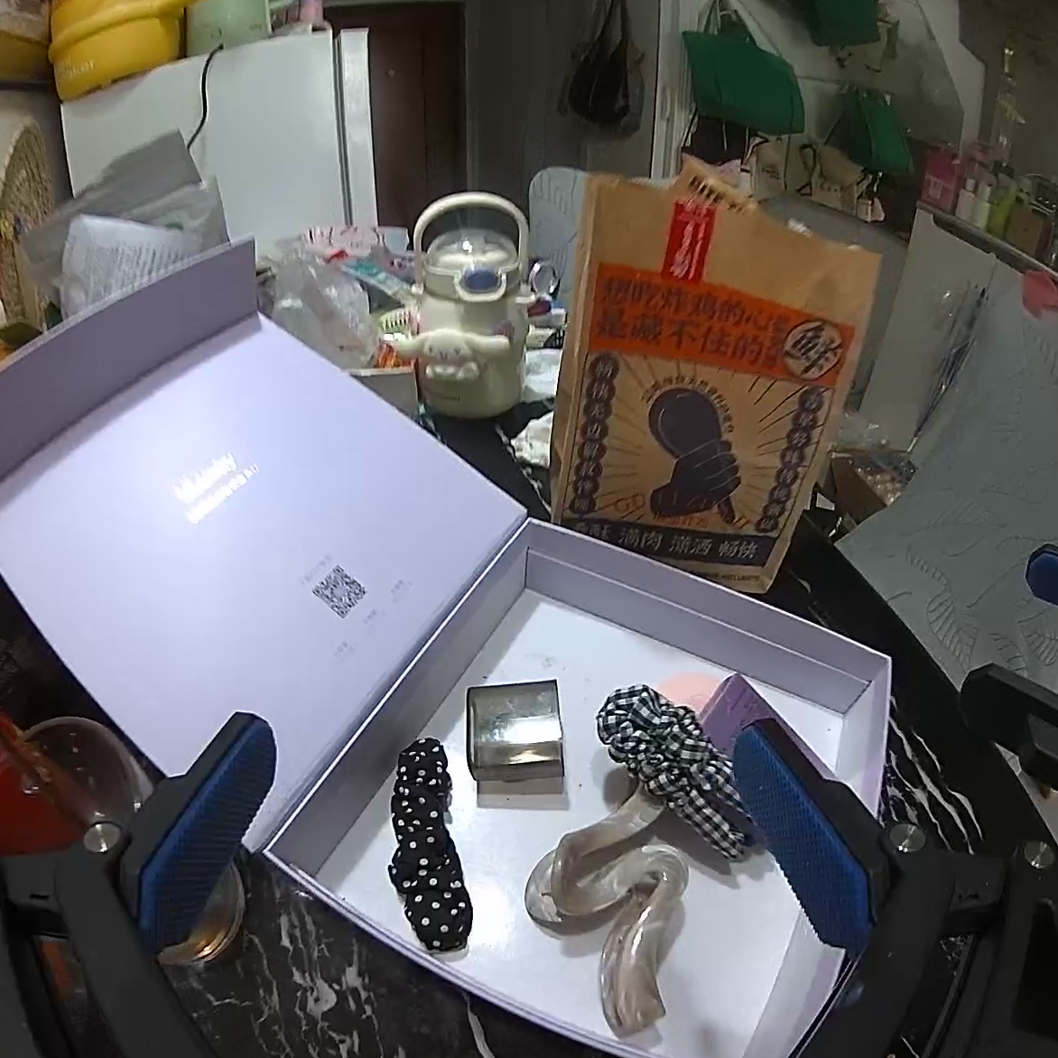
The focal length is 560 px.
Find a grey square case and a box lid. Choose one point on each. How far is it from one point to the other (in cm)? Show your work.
Grey square case: at (516, 735), depth ≈ 23.9 cm
Box lid: at (214, 489), depth ≈ 24.0 cm
Difference across the image ≈ 18.3 cm
Depth difference = 24.0 − 23.9 = 0.1 cm
Straight-line distance = √(difference across the image² + depth difference²) = √(18.3² + 0.1²) = 18.3 cm
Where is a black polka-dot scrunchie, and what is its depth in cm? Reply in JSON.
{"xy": [428, 841], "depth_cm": 21.2}
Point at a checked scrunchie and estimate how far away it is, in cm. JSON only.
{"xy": [670, 760], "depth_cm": 20.9}
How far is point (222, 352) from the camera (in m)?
0.28
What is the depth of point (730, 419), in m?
0.27
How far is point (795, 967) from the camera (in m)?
0.17
